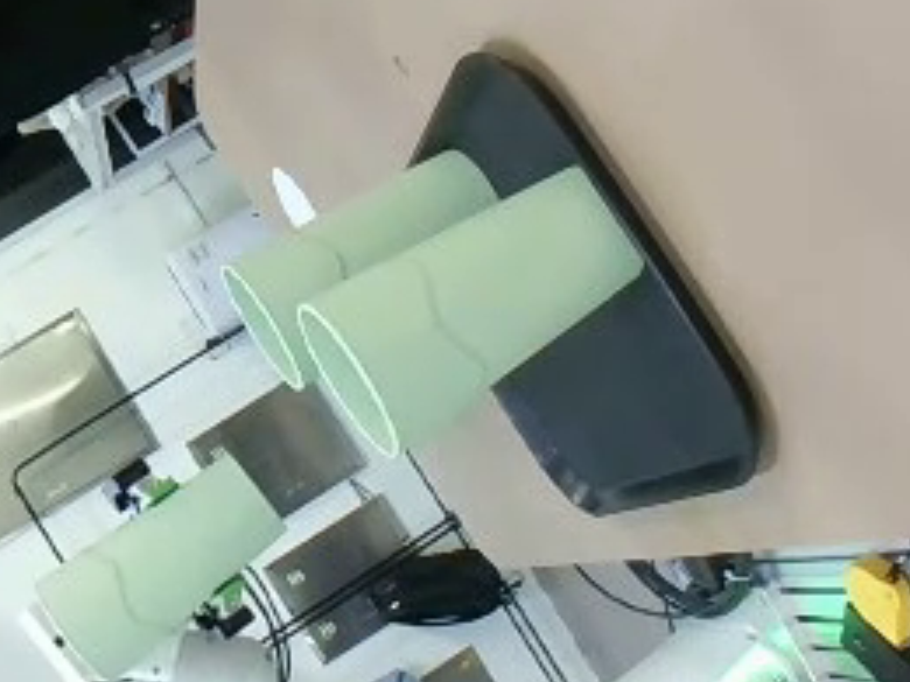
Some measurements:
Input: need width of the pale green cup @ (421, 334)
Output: Roughly 0.070 m.
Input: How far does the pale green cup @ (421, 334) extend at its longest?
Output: Roughly 0.172 m.
